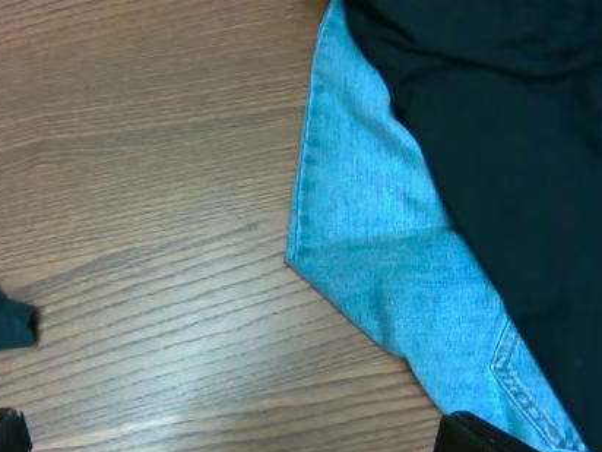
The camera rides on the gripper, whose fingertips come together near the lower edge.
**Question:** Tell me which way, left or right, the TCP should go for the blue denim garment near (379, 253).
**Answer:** right

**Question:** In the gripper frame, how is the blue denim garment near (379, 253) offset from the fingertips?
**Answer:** right: 10.3 cm; down: 6.2 cm; forward: 23.5 cm

